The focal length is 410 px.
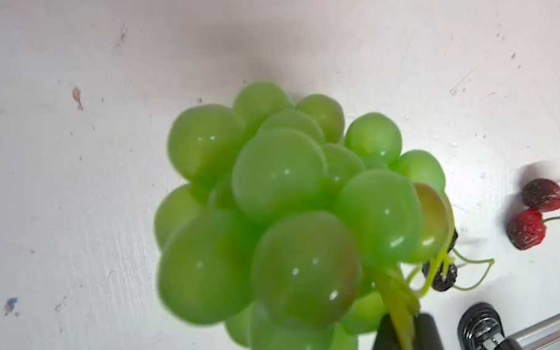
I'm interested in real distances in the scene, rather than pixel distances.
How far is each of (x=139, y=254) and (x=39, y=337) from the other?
0.198 ft

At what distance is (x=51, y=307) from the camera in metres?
0.278

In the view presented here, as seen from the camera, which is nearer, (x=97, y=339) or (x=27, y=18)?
(x=27, y=18)

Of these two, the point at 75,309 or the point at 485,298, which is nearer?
the point at 75,309

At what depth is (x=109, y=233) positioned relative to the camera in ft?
0.885

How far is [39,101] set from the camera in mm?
246

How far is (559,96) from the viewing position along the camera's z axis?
27.6 centimetres

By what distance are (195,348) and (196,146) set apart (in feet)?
0.644

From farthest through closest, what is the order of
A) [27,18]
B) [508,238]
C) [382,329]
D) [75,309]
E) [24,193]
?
1. [508,238]
2. [75,309]
3. [24,193]
4. [27,18]
5. [382,329]

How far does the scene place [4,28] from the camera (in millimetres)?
235

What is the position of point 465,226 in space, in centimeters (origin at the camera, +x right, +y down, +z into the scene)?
(13.9, 3.8, 29.7)

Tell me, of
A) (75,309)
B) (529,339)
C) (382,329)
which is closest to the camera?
(382,329)

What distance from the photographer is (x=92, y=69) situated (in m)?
0.243

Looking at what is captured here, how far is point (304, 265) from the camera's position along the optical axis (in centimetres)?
9.1

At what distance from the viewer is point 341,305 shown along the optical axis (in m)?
0.093

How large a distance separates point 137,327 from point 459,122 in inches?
9.08

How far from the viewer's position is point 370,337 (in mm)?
308

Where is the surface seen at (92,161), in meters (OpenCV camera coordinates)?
(-0.093, -0.009, 0.257)

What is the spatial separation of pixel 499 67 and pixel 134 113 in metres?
0.233

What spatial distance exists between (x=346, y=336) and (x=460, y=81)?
0.205m

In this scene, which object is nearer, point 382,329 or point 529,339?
point 382,329

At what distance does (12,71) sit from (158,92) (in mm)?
62

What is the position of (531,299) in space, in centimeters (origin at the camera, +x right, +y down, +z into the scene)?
(21.2, 10.2, 32.6)
